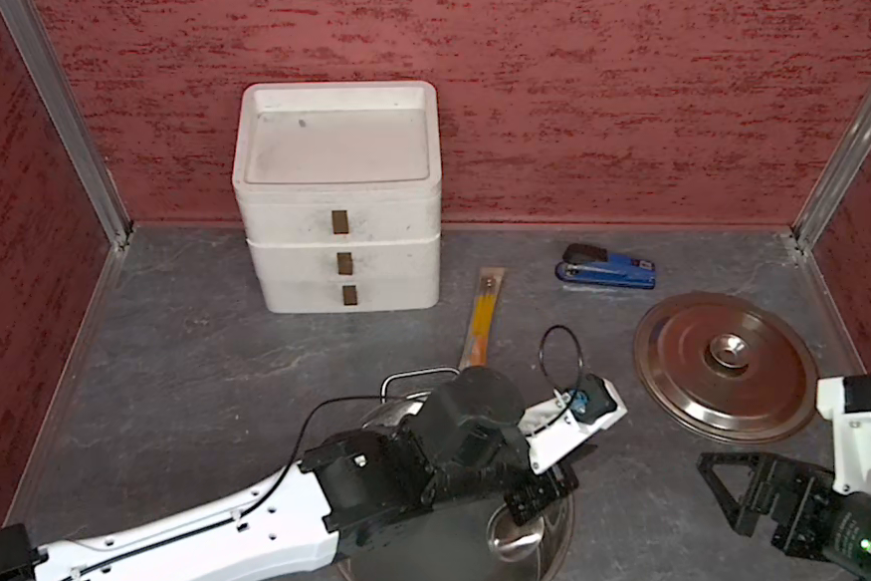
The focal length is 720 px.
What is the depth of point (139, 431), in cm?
99.2
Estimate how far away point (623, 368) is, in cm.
106.4
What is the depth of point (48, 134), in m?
1.063
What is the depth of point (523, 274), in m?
1.171
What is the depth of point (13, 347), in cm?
95.8
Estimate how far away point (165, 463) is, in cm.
95.8
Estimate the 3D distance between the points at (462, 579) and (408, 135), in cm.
59.6
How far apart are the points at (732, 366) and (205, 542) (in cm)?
82.1
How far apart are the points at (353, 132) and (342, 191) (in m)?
0.133
